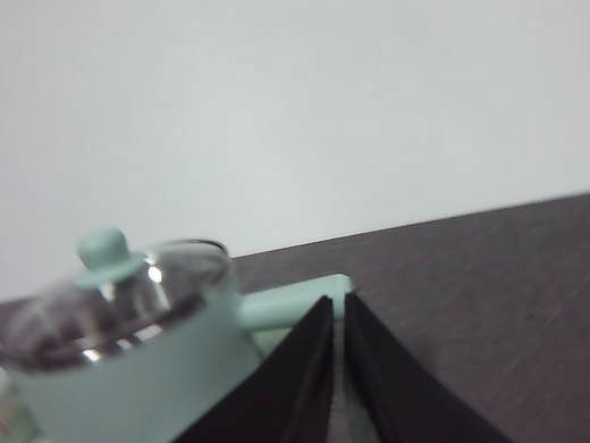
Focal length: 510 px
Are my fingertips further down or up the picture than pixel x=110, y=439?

In the picture, the fingertips appear further up.

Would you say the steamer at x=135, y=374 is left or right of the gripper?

Left, judging by the image.

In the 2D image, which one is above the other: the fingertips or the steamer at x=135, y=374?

The fingertips appear above the steamer at x=135, y=374 in the 2D image.

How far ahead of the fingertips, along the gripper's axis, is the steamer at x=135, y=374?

0.141 metres ahead.

